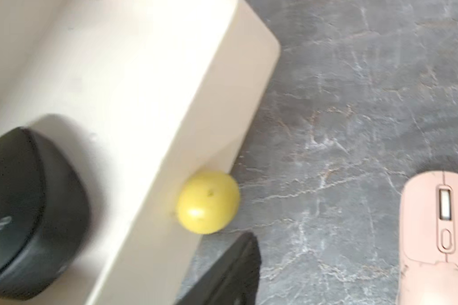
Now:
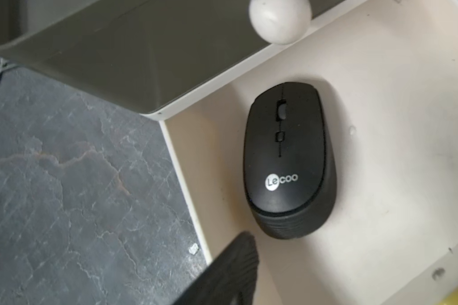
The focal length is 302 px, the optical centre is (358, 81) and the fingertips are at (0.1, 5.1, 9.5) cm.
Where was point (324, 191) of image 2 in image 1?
[50, 209]
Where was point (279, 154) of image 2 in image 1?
out of view
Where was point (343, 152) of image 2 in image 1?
[91, 163]
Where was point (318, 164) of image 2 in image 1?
[35, 189]
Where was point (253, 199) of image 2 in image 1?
out of view
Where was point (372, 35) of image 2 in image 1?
[83, 43]
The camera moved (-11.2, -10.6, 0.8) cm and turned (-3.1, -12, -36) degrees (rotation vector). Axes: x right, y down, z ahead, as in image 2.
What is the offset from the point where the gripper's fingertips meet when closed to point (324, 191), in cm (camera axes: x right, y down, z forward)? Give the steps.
Match in image 1: (50, 209)
Lens distortion: small
Corrected for the turn = (50, 209) rotated by (3.1, 12, 36) degrees = (148, 20)
Parallax in x = 148 - 324 = -176 px
Pixels from centre = 148 - 358 = -210 px
Depth = (focal length * move right - pixels from centre * move ahead) / parallax = (302 * (-11.2) - (-210) * 0.8) / (-176) = (-3382.4 - (-168)) / (-176) = -3214.4 / (-176) = 18.3 cm
Right of the camera ~ -2.1 cm
Down from the camera ~ 6.2 cm
Offset = (right, down, depth) - fingertips = (-2.1, 6.2, 18.3) - (0.1, 5.1, 9.5) = (-2.2, 1.1, 8.8) cm
Is that point where the fingertips would close? no
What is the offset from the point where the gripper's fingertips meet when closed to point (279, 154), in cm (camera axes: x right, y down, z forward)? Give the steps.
Match in image 1: out of view, so can't triangulate
Depth ~ 19.0 cm
Right of the camera ~ -5.0 cm
Down from the camera ~ 4.3 cm
Offset = (right, down, depth) - fingertips = (-5.0, 4.3, 19.0) - (0.1, 5.1, 9.5) = (-5.1, -0.8, 9.5) cm
Is that point where the fingertips would close? no
